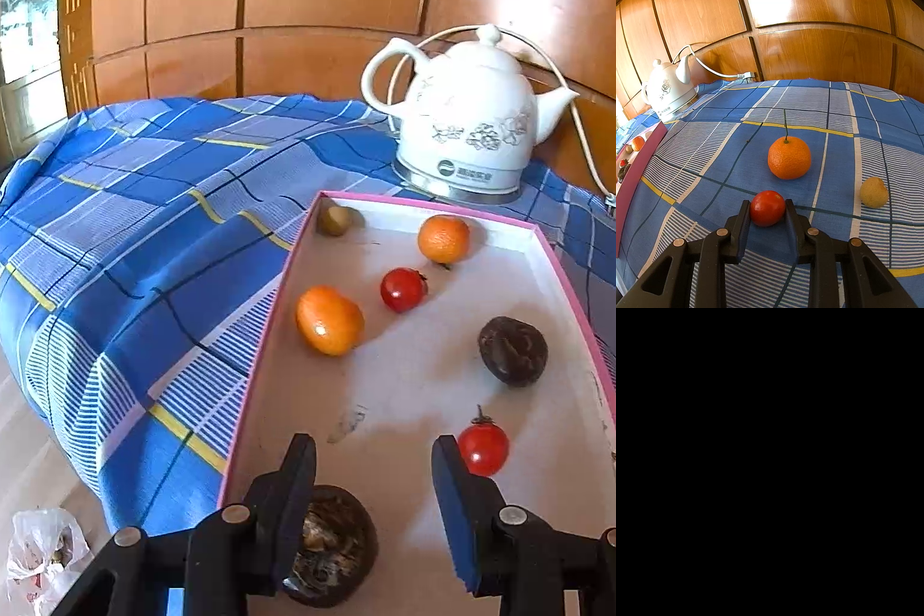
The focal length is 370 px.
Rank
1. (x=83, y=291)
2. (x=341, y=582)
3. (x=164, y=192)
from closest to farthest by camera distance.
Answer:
(x=341, y=582) → (x=83, y=291) → (x=164, y=192)

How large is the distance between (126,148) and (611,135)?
731mm

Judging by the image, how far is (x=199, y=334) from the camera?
221mm

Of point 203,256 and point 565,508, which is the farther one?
point 203,256

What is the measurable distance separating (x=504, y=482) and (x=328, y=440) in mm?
89

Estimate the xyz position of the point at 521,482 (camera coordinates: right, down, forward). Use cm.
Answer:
(10.2, 8.4, 14.3)

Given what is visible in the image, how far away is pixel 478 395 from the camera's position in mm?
181

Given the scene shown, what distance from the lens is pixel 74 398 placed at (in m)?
0.19

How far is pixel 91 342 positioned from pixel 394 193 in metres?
0.30

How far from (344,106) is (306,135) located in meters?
0.23

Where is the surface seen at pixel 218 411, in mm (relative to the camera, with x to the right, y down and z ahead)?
(-47, 52, 182)

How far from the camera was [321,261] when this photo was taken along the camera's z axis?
26.4cm

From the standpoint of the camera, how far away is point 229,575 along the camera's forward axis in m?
0.06

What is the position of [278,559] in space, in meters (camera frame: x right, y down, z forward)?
(-0.008, 0.052, 0.065)

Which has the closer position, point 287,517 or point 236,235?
point 287,517

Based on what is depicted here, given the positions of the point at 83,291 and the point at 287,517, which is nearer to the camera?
the point at 287,517

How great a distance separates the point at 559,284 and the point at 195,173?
1.276ft

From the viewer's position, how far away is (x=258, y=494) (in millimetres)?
82

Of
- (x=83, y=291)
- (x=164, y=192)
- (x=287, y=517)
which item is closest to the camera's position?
(x=287, y=517)

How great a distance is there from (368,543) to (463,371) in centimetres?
11.7

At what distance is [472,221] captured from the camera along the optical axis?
278mm

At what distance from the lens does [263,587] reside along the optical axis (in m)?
0.06

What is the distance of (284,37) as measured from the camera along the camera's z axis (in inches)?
22.13
